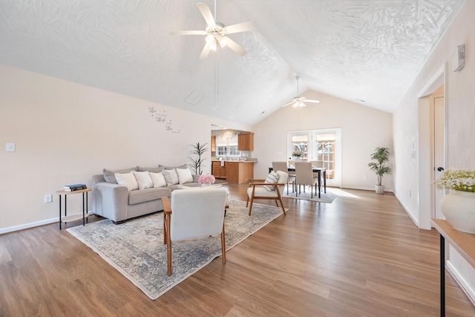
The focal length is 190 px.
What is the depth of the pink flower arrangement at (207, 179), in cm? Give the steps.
Edges: (198, 179), (215, 179)
Actual size ≈ 26.9 cm
Size in the image = 215 - 198 = 17 px
Depth = focal length × actual size / size in the image = 190 × 26.9 / 17 = 300.6 cm
